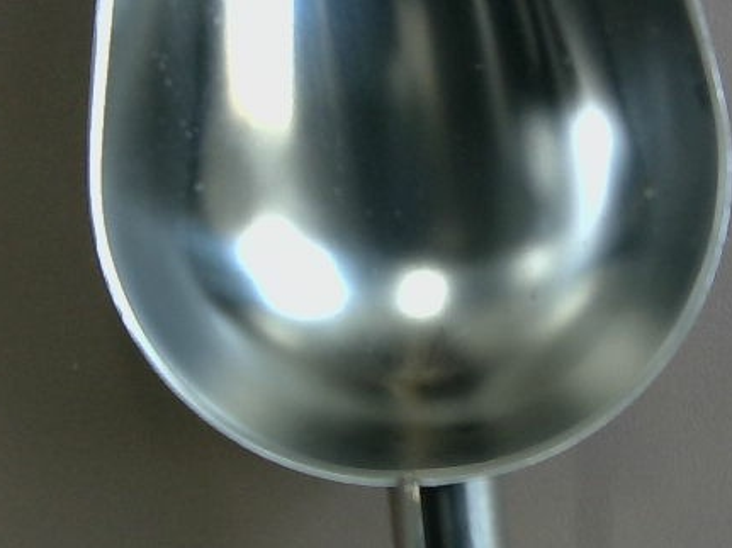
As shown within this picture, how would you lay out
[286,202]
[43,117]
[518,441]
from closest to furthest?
[518,441] < [286,202] < [43,117]

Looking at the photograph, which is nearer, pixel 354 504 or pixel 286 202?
pixel 286 202

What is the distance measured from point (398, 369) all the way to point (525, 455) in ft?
0.099

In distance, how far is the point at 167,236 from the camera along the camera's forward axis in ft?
0.430

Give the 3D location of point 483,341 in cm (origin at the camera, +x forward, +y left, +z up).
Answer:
(13.8, -2.1, -1.2)

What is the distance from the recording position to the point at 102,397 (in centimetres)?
17.3

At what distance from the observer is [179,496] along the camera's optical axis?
0.576ft

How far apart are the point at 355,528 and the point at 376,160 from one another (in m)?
0.082

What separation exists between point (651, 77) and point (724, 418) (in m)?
0.080

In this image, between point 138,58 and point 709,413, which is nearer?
point 138,58

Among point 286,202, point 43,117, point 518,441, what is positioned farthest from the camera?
point 43,117

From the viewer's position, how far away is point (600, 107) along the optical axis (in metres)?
0.131

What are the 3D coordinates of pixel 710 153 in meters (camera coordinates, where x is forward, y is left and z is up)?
(0.116, -0.052, 0.018)

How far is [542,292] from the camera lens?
13.7 centimetres

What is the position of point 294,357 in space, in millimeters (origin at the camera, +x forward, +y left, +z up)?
(135, 12, -14)

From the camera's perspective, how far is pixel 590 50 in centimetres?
13.0

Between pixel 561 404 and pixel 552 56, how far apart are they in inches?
2.37

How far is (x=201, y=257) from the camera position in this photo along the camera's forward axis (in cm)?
13.4

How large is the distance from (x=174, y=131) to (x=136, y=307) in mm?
32

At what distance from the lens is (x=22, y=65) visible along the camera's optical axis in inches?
6.37

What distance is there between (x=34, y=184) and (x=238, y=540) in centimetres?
8.7

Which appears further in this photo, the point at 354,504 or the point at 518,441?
the point at 354,504

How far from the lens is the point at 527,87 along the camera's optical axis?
138 mm
